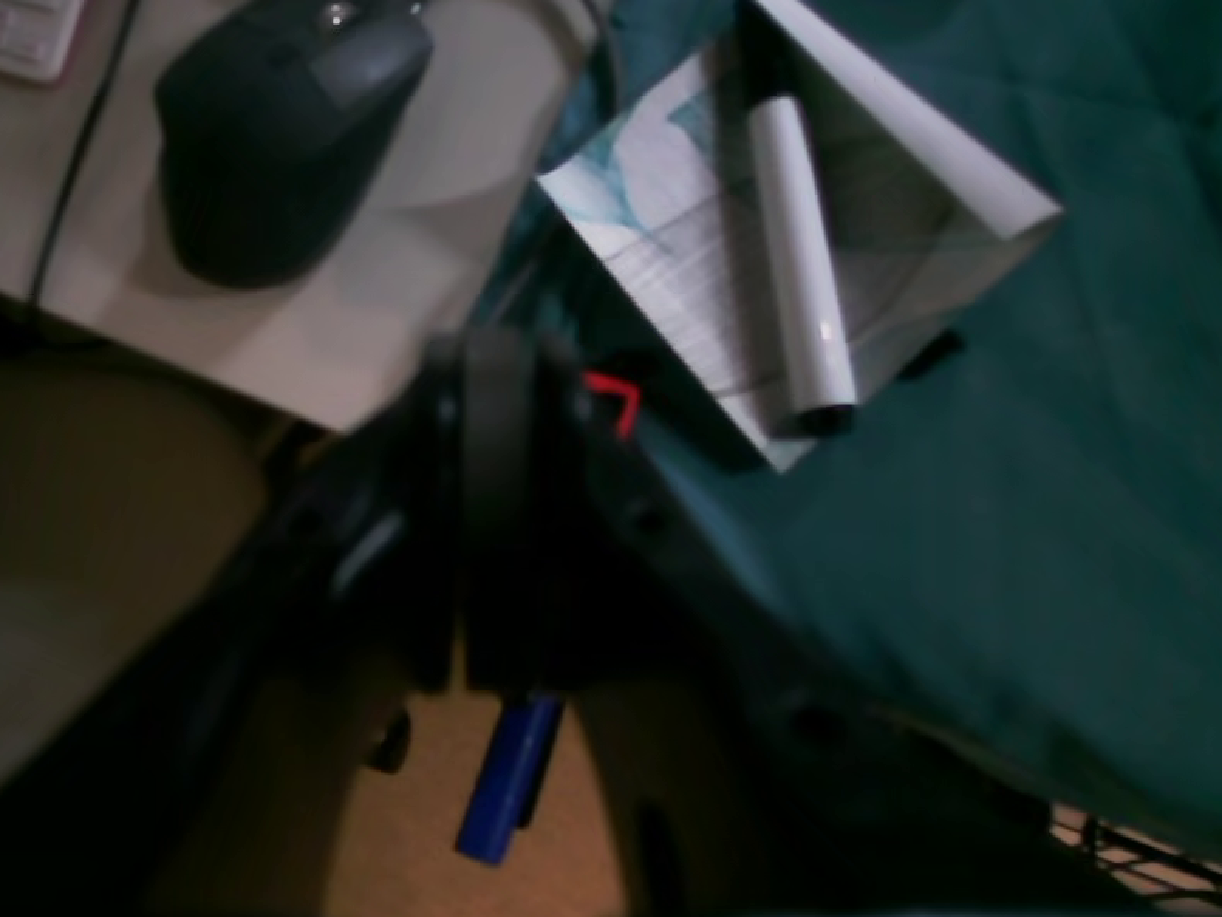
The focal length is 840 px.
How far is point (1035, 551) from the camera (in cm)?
23.0
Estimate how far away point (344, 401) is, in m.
0.292
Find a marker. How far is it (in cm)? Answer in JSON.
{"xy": [795, 268], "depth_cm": 24.4}
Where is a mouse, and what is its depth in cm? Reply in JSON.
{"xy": [285, 116], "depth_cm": 26.5}
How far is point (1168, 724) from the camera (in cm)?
21.7
